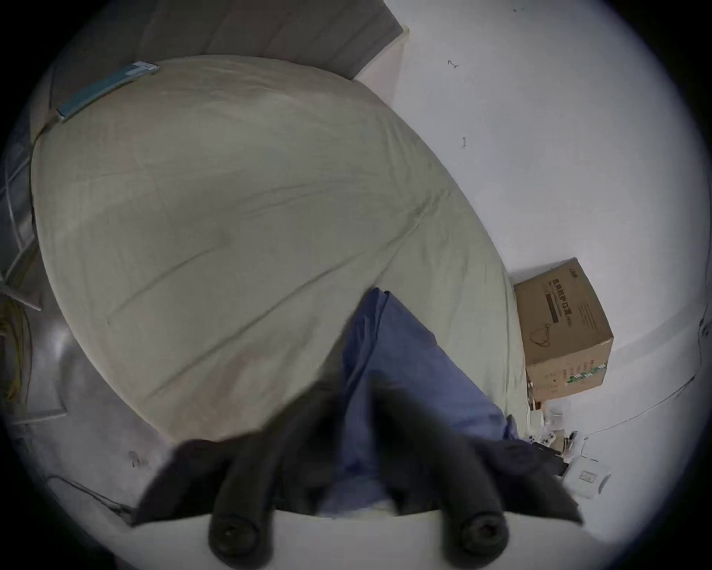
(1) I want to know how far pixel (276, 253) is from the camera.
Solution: Pixel (276, 253) sits about 15.4 cm away.
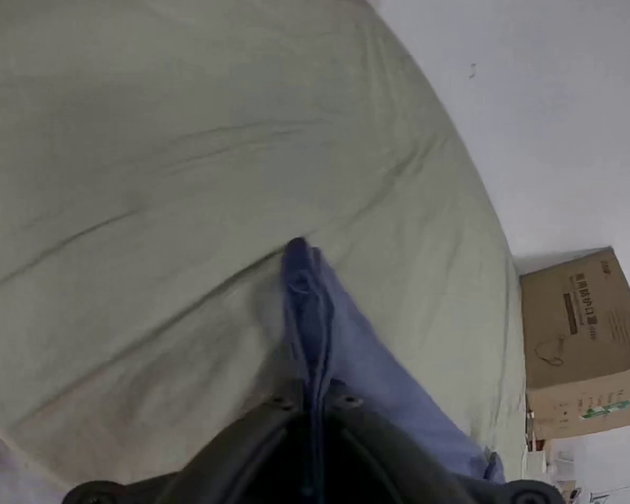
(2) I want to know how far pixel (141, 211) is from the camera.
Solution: Pixel (141, 211) sits about 13.6 cm away.
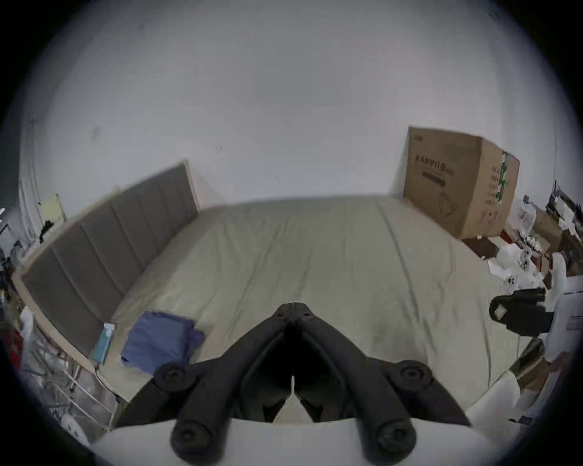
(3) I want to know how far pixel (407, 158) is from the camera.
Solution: Pixel (407, 158) sits about 95.4 cm away.
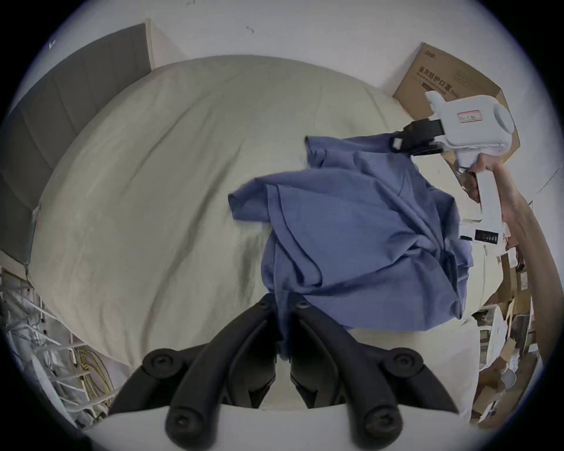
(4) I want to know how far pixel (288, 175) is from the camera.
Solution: Pixel (288, 175) sits about 20.1 cm away.
